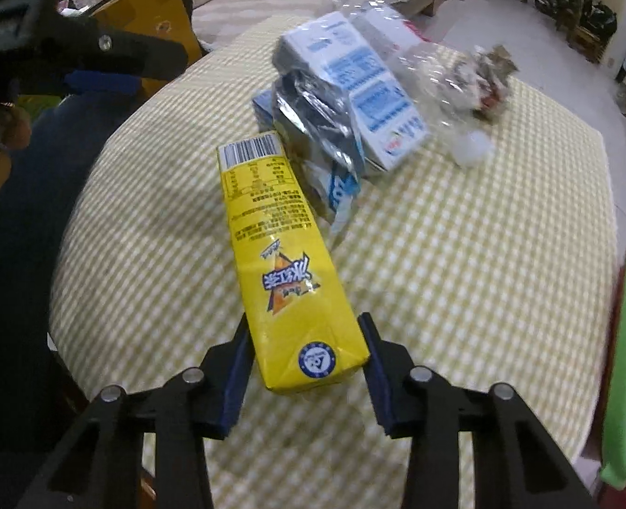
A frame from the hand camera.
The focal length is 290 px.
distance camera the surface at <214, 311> approx. 6.7 inches
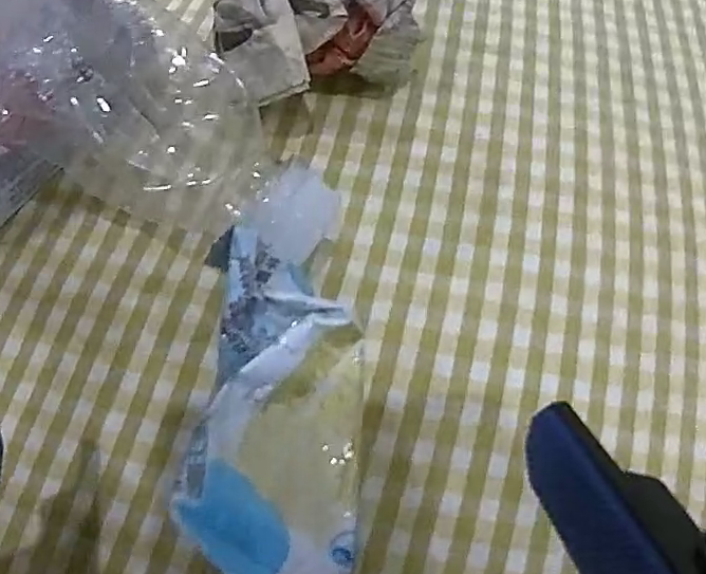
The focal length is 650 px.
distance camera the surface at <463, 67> approx. 9.0 inches
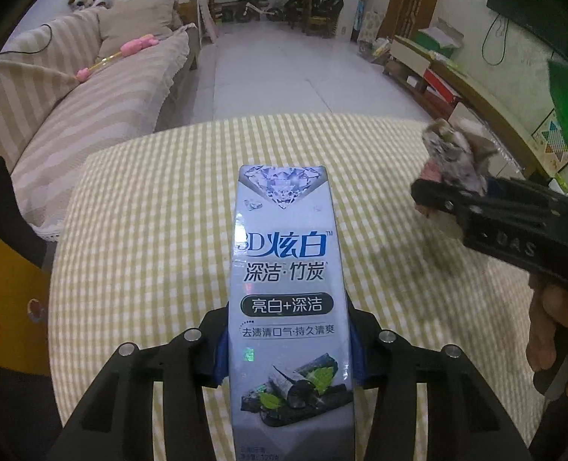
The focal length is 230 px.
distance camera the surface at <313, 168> approx. 4.8 inches
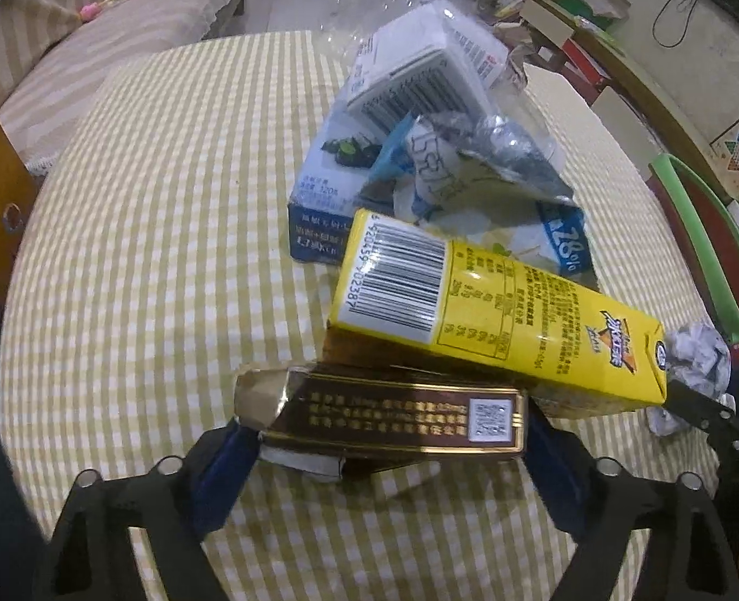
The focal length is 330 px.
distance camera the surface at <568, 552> approx. 4.0 inches
